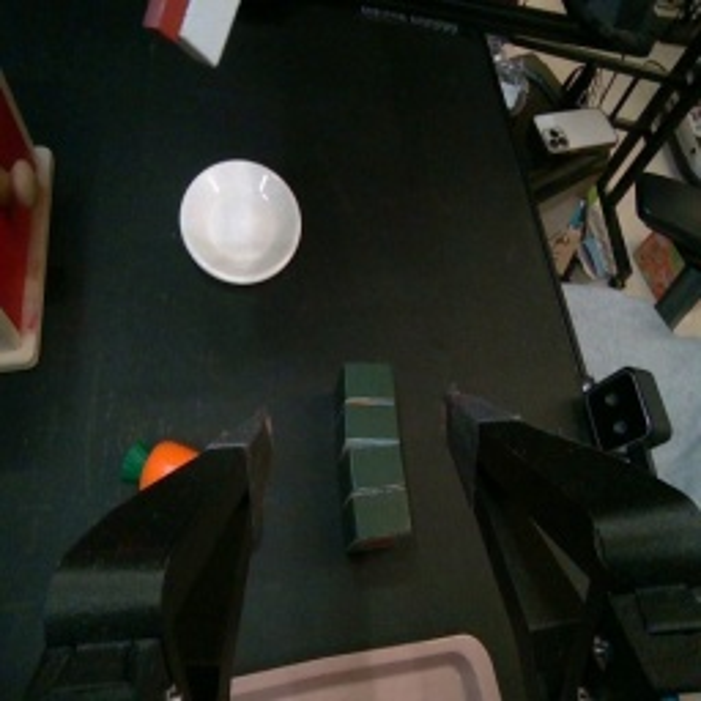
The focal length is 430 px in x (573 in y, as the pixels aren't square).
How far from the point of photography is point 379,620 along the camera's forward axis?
0.922ft

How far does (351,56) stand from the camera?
46.6 cm

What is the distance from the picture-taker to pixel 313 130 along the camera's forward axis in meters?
0.418

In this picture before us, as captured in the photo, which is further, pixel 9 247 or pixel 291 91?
pixel 291 91

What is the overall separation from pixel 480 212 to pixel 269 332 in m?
0.231

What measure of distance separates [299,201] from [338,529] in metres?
0.216

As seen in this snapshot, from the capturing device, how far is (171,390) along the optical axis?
305 mm

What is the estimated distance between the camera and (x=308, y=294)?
0.354m

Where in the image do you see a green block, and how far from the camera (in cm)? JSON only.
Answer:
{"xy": [373, 464], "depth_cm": 27.5}

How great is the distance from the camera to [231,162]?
14.64 inches

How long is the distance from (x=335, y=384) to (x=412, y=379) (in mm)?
63

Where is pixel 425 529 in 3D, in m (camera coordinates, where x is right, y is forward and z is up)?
(0.053, 0.307, -0.095)

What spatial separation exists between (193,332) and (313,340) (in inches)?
3.59

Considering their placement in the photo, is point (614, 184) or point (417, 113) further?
point (614, 184)

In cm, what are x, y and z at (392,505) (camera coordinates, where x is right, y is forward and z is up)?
(2.6, 26.8, -7.1)

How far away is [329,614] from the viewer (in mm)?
276

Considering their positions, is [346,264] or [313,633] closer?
[313,633]

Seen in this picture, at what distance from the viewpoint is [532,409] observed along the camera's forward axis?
358 mm
